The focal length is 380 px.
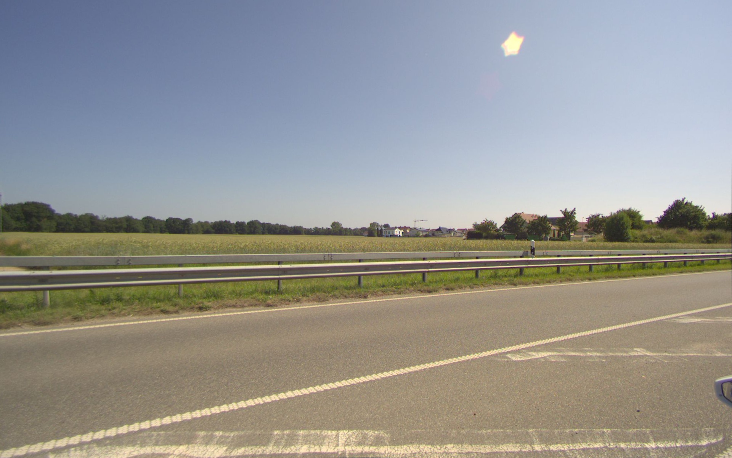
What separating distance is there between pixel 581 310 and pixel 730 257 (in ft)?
70.0

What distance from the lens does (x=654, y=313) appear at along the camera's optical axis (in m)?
7.07

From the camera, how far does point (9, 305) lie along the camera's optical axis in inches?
240

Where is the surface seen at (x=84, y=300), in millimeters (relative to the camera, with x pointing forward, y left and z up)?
(6356, 4815, -1120)

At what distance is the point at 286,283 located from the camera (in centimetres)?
964

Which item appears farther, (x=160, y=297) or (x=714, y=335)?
(x=160, y=297)

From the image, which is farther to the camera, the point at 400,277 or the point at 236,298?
the point at 400,277

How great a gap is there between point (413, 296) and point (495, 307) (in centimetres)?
182

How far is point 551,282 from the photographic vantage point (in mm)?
11041

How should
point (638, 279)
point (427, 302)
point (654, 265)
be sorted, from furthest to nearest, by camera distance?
point (654, 265) > point (638, 279) > point (427, 302)

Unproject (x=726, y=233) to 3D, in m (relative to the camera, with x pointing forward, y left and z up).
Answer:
(67.89, -64.73, -0.29)

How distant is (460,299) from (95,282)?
678cm

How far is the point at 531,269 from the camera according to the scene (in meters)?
13.6

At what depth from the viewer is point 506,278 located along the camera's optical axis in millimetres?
10885

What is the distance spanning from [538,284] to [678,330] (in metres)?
4.74

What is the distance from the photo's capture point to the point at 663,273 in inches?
554

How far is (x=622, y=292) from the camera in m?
9.41

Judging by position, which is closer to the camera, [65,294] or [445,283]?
[65,294]

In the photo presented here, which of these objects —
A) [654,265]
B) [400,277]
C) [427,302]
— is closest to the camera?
[427,302]

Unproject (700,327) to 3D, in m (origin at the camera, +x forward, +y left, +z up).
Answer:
(6.18, -5.47, -1.51)

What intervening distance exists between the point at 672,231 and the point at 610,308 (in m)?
90.1

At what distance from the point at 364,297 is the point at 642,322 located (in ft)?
16.6

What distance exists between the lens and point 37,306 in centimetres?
607
